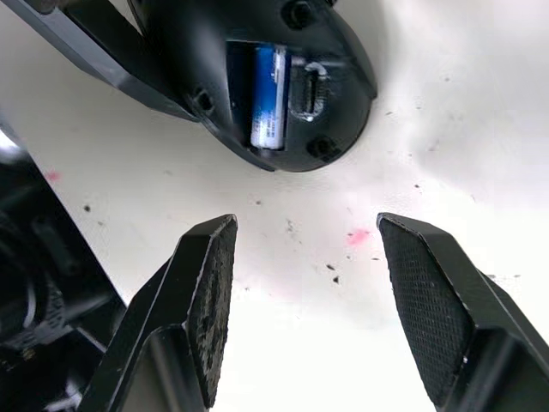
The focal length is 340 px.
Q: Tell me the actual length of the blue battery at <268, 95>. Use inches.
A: 1.3
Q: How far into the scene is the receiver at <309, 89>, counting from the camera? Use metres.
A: 0.108
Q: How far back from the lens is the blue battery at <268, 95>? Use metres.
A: 0.110
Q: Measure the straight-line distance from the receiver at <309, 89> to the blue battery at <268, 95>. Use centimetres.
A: 1.3
